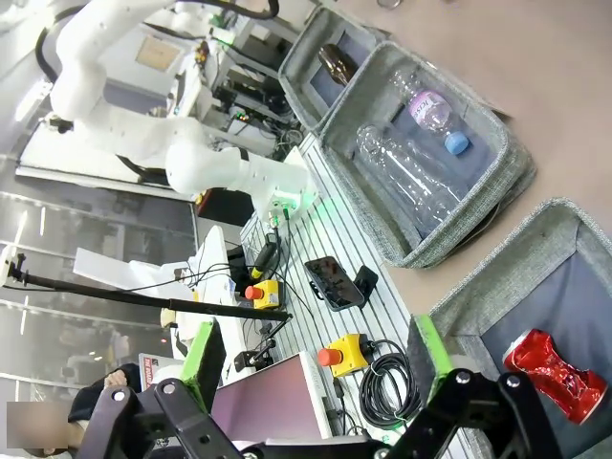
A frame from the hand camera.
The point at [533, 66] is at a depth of 37 cm.
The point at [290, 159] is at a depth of 108 cm.
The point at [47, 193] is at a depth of 280 cm.
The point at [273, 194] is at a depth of 97 cm.
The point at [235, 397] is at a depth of 90 cm.
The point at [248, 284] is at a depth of 110 cm.
